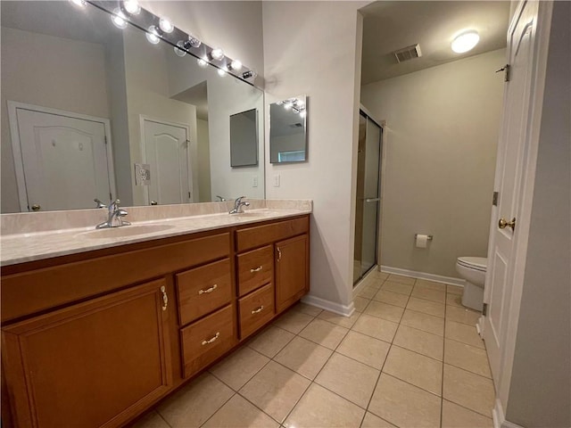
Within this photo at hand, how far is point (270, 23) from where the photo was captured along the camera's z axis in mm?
2010

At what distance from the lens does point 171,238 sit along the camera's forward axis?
98 cm

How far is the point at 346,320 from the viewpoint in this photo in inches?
70.1

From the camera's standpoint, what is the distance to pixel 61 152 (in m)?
1.08

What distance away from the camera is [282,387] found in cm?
118

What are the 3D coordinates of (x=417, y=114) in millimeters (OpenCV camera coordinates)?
(1420, -1074, 2434)

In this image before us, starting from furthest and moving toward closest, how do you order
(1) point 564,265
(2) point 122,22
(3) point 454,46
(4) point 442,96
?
(4) point 442,96
(3) point 454,46
(2) point 122,22
(1) point 564,265

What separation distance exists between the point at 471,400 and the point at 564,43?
1.51 metres

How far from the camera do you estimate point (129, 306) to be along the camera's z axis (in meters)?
0.86

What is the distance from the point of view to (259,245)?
1442 mm

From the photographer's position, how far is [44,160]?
1.03m

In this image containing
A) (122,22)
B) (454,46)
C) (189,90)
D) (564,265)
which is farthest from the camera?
(454,46)

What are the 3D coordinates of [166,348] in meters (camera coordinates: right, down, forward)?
(-0.52, 0.59, 0.98)

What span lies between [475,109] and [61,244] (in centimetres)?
315

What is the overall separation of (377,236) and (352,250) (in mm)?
1032

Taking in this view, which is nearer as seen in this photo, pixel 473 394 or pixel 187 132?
pixel 473 394

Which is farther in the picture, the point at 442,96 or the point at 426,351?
the point at 442,96

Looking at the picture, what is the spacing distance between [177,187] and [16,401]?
117 cm

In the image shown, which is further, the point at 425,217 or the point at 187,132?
the point at 425,217

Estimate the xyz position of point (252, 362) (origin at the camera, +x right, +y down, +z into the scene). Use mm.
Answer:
(-196, 894, 1356)

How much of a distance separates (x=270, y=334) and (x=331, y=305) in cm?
59

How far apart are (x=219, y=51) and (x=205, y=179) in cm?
94

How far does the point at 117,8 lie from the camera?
4.00 feet
